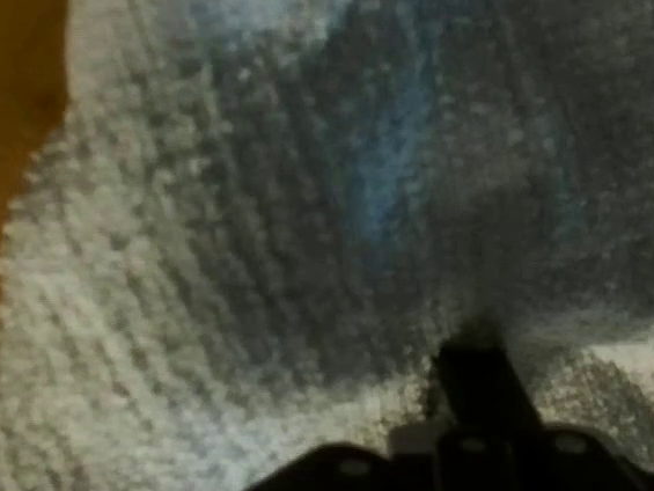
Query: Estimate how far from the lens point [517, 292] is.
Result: approximately 16.8 cm
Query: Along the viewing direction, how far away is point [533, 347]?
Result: approximately 17.0 cm
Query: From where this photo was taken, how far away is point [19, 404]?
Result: approximately 14.8 cm
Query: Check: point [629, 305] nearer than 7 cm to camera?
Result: no
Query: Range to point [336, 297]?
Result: approximately 15.6 cm
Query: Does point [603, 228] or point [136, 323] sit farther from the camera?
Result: point [603, 228]
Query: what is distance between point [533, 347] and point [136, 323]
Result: approximately 7.9 cm
